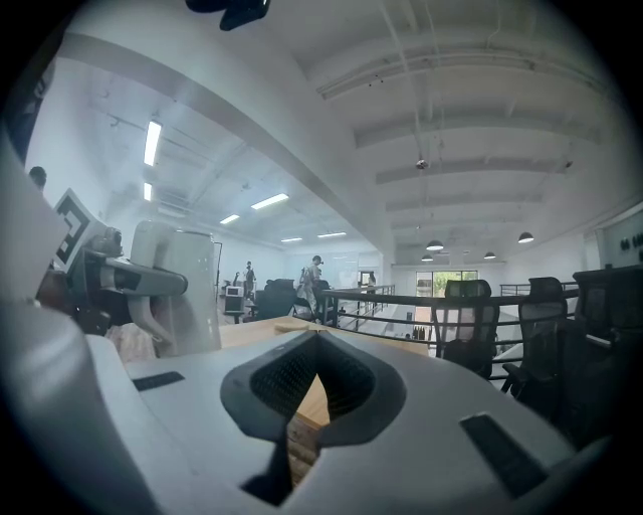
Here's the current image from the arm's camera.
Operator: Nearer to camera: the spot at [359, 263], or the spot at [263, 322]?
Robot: the spot at [263, 322]
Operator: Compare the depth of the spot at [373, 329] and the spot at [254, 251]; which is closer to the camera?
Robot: the spot at [373, 329]
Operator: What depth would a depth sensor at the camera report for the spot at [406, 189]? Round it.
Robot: approx. 12 feet
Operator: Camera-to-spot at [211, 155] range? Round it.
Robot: approx. 8 feet
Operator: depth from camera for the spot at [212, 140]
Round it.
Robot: approx. 7 feet
